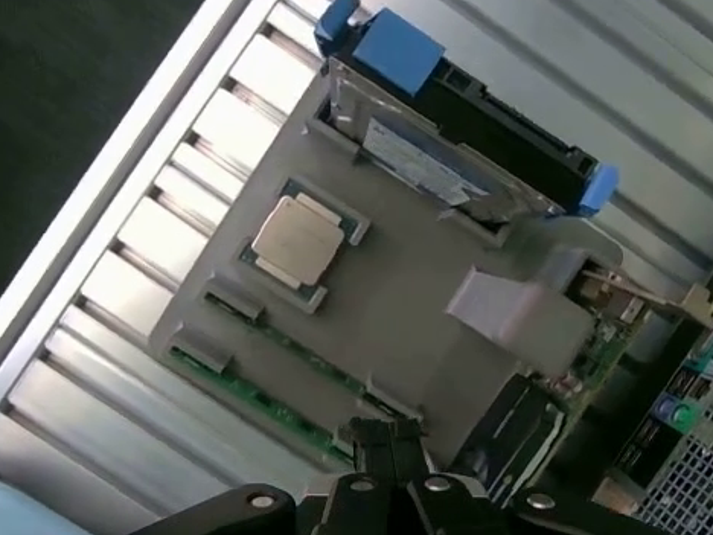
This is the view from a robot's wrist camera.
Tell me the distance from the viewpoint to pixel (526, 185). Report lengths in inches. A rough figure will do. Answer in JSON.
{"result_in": 8}
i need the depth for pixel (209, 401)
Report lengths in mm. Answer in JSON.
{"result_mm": 369}
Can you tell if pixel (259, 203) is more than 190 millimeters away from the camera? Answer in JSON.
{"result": true}
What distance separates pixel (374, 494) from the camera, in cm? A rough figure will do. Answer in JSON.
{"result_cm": 10}
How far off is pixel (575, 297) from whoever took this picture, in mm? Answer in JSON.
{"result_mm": 334}
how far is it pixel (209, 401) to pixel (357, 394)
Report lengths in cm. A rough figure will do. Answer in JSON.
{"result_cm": 9}
